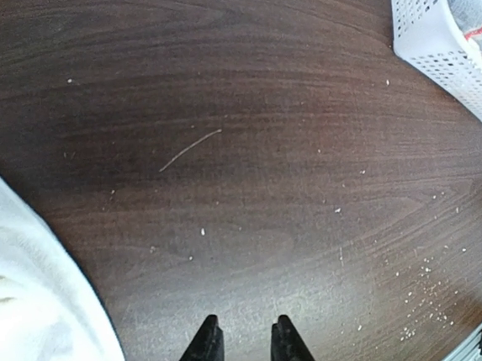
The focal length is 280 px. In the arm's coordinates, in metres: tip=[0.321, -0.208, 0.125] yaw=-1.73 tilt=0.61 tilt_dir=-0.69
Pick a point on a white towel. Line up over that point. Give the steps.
White towel: pixel (38, 320)
Where the gripper would land: (195, 265)
Offset right in the picture ≈ -0.119 m
Offset up in the picture ≈ -0.040 m
Picture right, in the arm's axes = (cos(yaw), sin(yaw)) = (cos(-1.73), sin(-1.73)) = (-0.159, -0.987)
Picture up, in the arm's axes = (-sin(yaw), cos(yaw)) = (0.987, -0.159)
Move = offset right × picture right + offset up × picture up = -0.119 × (-0.159, -0.987) + (-0.040) × (0.987, -0.159) = (-0.021, 0.124) m
Goal = tip + move = (0.321, -0.208) + (-0.021, 0.124) = (0.300, -0.084) m
Length of the move = √((-0.021)² + 0.124²) = 0.126 m
Lined up to begin with (within 0.02 m)? 0.126 ≥ 0.02, so no
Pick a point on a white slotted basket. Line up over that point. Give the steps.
White slotted basket: pixel (431, 42)
Where the gripper would land: (195, 265)
Offset right in the picture ≈ 0.213 m
Offset up in the picture ≈ 0.205 m
Picture right, in the arm's axes = (cos(yaw), sin(yaw)) = (cos(-1.73), sin(-1.73)) = (-0.159, -0.987)
Picture up, in the arm's axes = (-sin(yaw), cos(yaw)) = (0.987, -0.159)
Move = offset right × picture right + offset up × picture up = 0.213 × (-0.159, -0.987) + 0.205 × (0.987, -0.159) = (0.168, -0.243) m
Goal = tip + move = (0.321, -0.208) + (0.168, -0.243) = (0.489, -0.451) m
Length of the move = √(0.168² + (-0.243)²) = 0.295 m
Lined up to begin with (within 0.02 m)? 0.295 ≥ 0.02, so no
